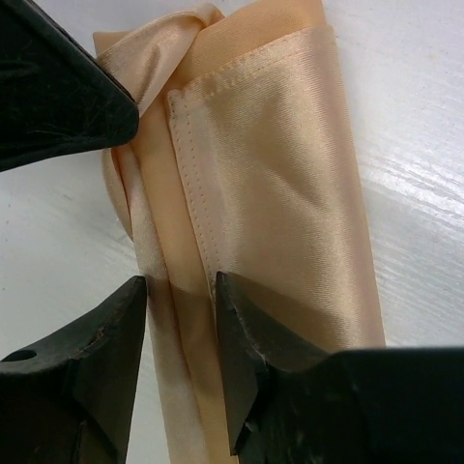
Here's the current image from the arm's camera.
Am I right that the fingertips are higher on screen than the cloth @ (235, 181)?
No.
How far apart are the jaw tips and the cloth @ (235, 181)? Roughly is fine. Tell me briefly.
About 45 millimeters straight-line.
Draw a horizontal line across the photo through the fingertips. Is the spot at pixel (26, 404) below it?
Yes.
